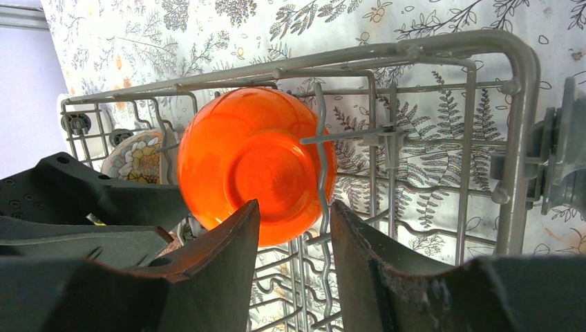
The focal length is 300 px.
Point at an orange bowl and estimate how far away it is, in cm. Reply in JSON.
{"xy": [244, 162], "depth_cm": 16.1}
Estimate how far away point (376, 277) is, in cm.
6.2
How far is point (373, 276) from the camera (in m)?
0.06
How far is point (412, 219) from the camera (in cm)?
20.3
